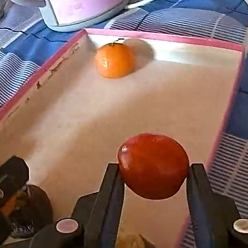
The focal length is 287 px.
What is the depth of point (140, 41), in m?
0.304
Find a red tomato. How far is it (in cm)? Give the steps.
Location: (154, 166)
Edge pixels: (118, 167), (189, 167)
Apparent size = 189 - 118 = 71 px
True size: about 2.9 cm
Distance from the camera = focal length * true size / apparent size = 287 * 2.9 / 71 = 11.7 cm
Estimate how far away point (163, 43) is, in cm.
29.3
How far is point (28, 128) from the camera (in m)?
0.256
